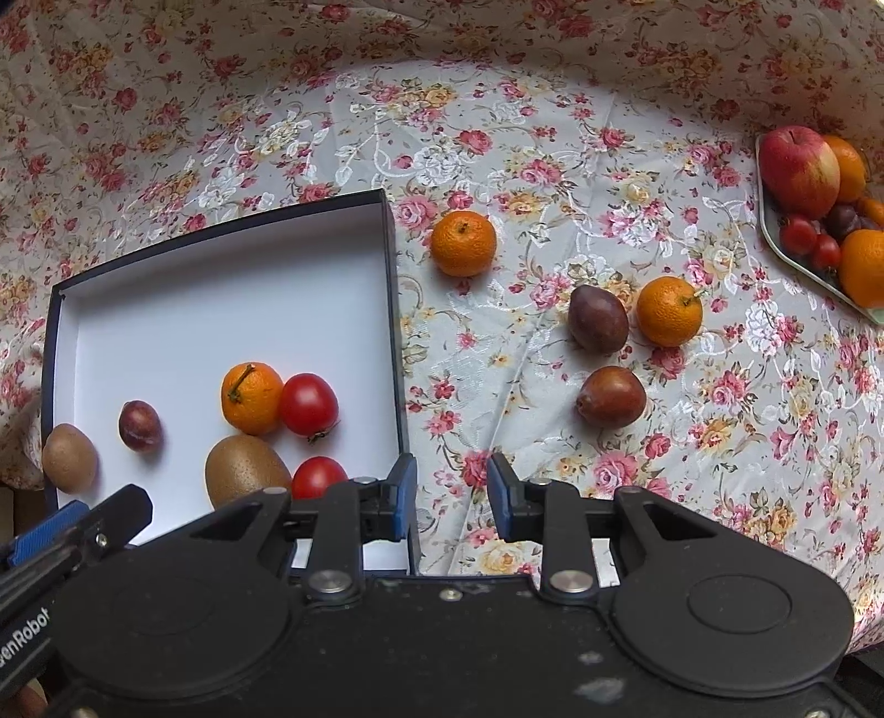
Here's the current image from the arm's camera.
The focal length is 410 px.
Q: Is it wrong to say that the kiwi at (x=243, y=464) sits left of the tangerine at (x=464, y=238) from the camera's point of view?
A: no
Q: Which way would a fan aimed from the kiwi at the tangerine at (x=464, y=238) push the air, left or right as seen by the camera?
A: right
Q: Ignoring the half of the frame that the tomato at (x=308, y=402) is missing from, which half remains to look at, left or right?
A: left
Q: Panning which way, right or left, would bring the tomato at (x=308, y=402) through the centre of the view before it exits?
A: left
